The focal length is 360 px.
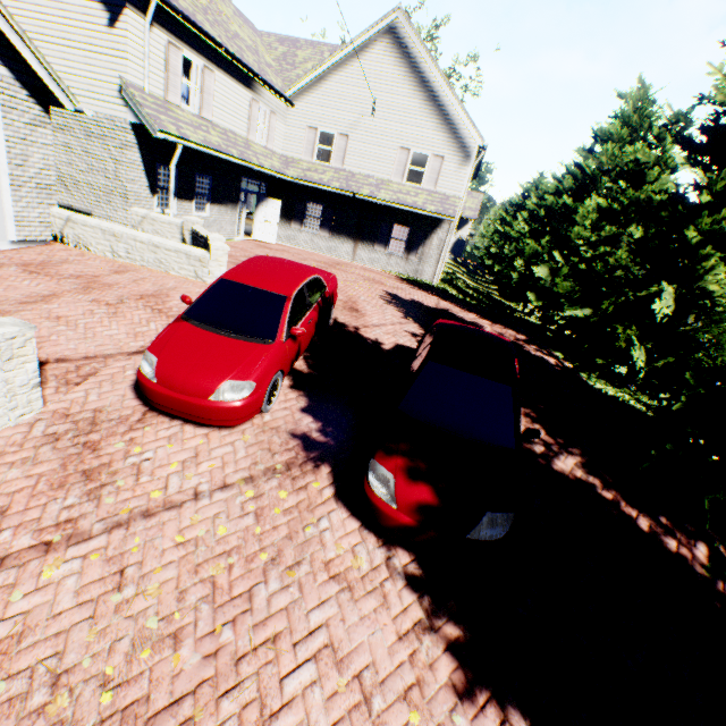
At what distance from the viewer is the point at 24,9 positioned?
10.6 meters

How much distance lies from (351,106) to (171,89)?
936 cm

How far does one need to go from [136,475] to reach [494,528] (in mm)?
4348

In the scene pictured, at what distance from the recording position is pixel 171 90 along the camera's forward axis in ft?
39.0

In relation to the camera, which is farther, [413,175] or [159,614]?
[413,175]

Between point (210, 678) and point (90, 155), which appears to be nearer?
point (210, 678)

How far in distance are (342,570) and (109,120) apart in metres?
14.1

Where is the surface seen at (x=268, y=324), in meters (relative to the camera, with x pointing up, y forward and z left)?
(0.62, 5.90, 1.54)

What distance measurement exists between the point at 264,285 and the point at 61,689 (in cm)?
528

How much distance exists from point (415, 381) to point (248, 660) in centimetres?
356

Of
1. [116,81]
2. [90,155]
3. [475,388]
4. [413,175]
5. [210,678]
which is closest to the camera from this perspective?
[210,678]

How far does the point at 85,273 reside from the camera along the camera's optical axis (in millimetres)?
8570

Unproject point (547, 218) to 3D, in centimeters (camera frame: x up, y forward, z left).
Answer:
(972, 2439, -1239)

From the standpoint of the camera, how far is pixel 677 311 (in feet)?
30.5

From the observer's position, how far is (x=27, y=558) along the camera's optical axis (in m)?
3.54

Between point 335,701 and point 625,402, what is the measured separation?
9192mm

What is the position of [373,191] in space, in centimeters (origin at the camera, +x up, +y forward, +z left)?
(870, 1838, -55)

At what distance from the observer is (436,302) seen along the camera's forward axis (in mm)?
13852

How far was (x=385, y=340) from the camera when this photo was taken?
899cm

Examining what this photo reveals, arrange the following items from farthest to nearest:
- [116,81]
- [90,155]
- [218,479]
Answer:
1. [90,155]
2. [116,81]
3. [218,479]

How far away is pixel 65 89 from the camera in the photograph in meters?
8.55

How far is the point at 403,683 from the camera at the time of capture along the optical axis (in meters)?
3.28

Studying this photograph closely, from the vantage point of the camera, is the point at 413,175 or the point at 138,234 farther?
the point at 413,175
